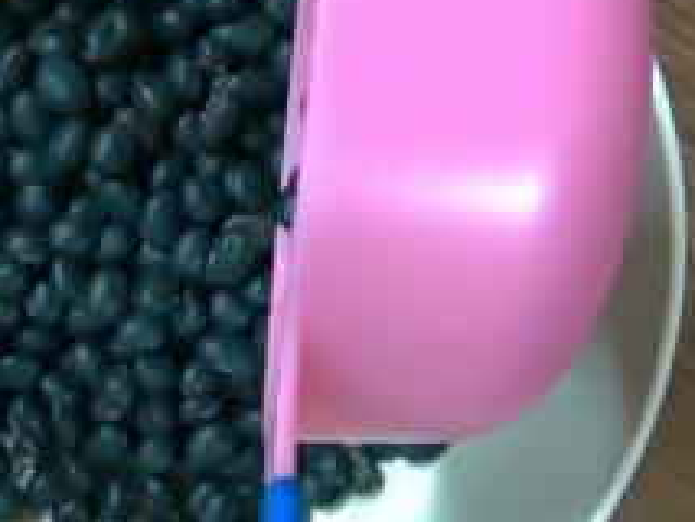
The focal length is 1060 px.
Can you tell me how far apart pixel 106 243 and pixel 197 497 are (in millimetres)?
54

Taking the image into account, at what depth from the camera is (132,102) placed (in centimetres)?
20.6

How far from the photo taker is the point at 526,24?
0.372ft

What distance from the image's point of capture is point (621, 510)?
25.9 cm

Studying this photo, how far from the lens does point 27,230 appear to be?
0.202 metres

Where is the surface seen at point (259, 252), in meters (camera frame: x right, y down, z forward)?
(-0.017, -0.001, 0.206)

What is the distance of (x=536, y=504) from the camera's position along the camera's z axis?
0.176 metres

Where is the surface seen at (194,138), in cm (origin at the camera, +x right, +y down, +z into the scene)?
(-2.9, -2.3, 20.5)

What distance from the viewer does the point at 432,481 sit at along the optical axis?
0.213 m

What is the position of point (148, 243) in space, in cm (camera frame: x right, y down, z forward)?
(-3.8, -0.3, 20.3)

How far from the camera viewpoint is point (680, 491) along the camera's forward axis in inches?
10.23

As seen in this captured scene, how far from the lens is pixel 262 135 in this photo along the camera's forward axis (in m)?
0.209

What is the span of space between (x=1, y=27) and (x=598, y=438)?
13.5cm

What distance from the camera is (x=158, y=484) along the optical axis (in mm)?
211
